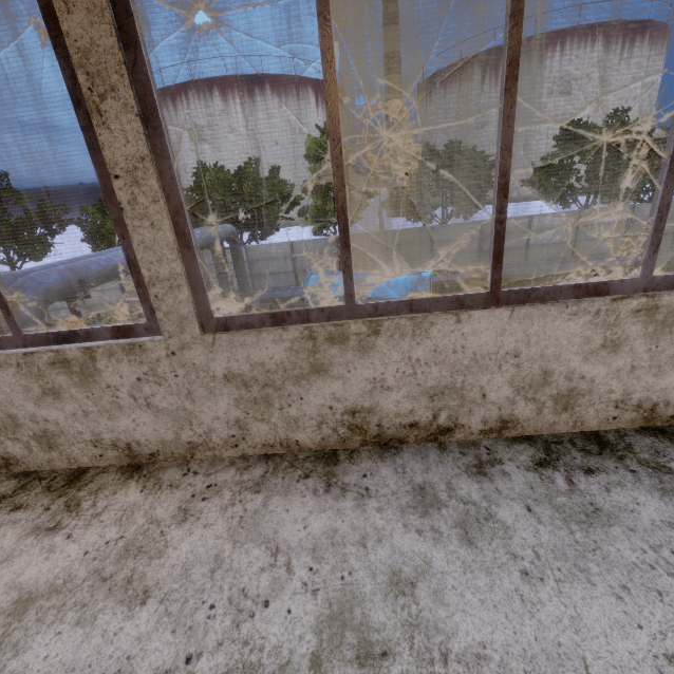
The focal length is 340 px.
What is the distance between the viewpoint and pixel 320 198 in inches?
986

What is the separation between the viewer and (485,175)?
22221 mm

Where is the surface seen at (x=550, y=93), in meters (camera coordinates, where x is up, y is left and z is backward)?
(49.82, -43.78, -69.20)

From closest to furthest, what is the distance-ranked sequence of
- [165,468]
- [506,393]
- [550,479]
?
[550,479] < [506,393] < [165,468]

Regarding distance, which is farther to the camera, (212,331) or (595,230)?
(595,230)

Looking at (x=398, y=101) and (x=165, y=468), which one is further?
(x=398, y=101)

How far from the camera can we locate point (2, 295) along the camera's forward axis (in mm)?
1716

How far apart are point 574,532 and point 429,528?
588 millimetres

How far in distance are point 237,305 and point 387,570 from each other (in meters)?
17.6

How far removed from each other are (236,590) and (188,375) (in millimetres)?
1028

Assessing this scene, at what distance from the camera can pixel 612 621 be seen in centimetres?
113

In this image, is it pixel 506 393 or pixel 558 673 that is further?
pixel 506 393

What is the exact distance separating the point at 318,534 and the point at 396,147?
81.2 meters

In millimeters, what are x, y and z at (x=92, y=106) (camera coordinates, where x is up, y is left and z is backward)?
(935, 991, -1369)

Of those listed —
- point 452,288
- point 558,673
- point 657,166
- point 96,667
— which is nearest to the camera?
point 558,673

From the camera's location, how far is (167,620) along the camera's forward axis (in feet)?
4.16

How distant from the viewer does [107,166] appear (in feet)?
4.77

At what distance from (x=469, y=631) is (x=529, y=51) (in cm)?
9629

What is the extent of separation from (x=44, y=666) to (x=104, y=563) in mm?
357

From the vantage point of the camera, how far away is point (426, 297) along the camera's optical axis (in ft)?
5.54

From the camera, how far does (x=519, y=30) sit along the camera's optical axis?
1273mm

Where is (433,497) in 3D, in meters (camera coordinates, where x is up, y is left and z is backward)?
(-0.78, -0.47, -1.65)

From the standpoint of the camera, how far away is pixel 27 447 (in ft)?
6.77
